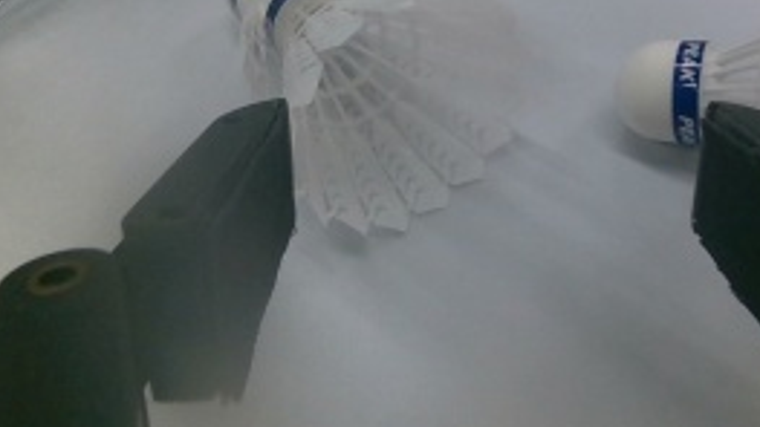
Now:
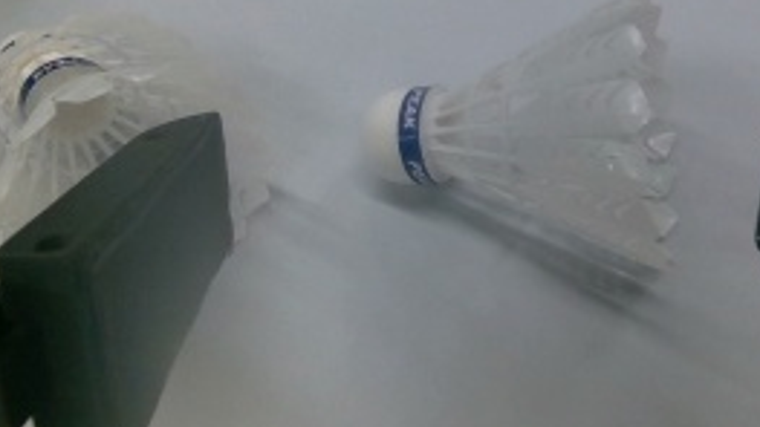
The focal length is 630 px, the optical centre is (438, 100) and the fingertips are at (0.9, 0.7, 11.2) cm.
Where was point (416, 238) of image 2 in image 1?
[665, 196]
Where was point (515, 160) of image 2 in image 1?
out of view
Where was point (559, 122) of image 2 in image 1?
out of view
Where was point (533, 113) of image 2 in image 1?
out of view
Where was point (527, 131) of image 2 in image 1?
out of view
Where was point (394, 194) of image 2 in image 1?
[640, 150]
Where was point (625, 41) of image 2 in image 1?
out of view
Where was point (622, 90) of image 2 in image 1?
out of view
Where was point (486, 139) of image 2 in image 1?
out of view
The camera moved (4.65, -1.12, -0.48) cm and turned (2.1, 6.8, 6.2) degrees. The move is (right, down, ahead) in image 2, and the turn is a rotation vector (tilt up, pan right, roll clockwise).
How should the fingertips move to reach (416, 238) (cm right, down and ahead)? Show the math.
Match in image 1: (665, 196)
Lens distortion: small
With the camera's turn undone = (665, 196) rotated by (-2.1, -6.8, -6.2) degrees = (595, 195)
Parallax in x = 595 - 416 = 179 px
Pixels from centre = 595 - 438 = 157 px
Depth = (focal length · move right - pixels from centre · move ahead) / parallax = (630 · 4.65 - 157 · (-0.48)) / 179 = (2929.5 - (-75.36)) / 179 = 3004.86 / 179 = 16.8 cm
Right of the camera = (x - centre x) · depth / focal length = (416 - 438) · 16.8 / 630 = -0.6 cm
Down from the camera = (y - centre y) · depth / focal length = (238 - 100) · 16.8 / 630 = 3.7 cm
From the fingertips = (right, down, depth) - fingertips = (-0.6, 3.7, 16.8) - (0.9, 0.7, 11.2) = (-1.5, 3.0, 5.6) cm
Would the fingertips close on that exact spot? no
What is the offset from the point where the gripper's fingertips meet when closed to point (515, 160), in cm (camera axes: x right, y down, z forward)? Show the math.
Match in image 1: out of view, so can't triangulate
Depth ≈ 13.8 cm
Right of the camera = (x - centre x) · depth / focal length = (515 - 438) · 13.8 / 630 = 1.7 cm
Down from the camera = (y - centre y) · depth / focal length = (160 - 100) · 13.8 / 630 = 1.3 cm
From the fingertips = (right, down, depth) - fingertips = (1.7, 1.3, 13.8) - (0.9, 0.7, 11.2) = (0.8, 0.6, 2.6) cm
Would the fingertips close on that exact spot? no
